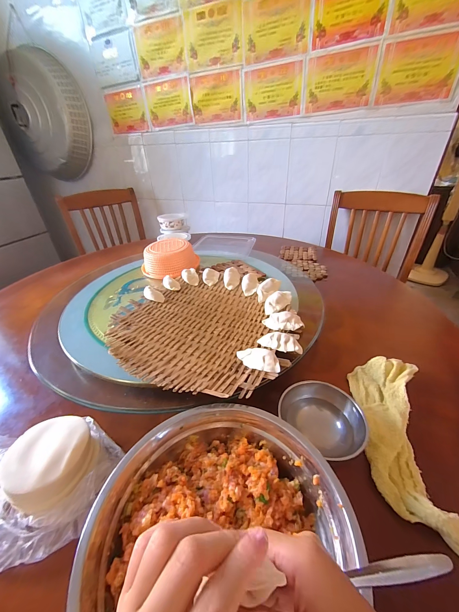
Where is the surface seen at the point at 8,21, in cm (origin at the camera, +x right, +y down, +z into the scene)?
(-118.6, -152.5, 131.1)

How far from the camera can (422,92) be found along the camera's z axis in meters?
0.915

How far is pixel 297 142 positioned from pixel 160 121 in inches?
29.01

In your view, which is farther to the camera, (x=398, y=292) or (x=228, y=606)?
(x=398, y=292)

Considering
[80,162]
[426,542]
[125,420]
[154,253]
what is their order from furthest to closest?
1. [80,162]
2. [154,253]
3. [125,420]
4. [426,542]

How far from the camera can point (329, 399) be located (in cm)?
35.1

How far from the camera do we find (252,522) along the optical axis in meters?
0.253

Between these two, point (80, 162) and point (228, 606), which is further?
point (80, 162)

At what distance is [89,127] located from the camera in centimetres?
145.5

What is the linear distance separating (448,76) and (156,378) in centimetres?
138.3

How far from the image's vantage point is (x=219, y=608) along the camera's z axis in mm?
110

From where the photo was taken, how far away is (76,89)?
133.4 centimetres

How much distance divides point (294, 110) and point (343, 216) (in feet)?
1.702

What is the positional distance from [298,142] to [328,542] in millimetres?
1360

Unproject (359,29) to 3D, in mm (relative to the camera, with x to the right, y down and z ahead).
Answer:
(473, -1001, 888)

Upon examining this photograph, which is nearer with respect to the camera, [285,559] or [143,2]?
[285,559]

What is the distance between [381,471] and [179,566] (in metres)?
0.294

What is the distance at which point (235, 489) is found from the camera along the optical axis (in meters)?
0.265

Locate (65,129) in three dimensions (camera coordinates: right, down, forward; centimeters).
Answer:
(-91.8, -99.1, 137.4)

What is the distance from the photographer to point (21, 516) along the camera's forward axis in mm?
270

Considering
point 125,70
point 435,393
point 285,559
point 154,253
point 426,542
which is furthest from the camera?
point 125,70

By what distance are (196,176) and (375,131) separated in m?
0.884

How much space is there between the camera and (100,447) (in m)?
0.324
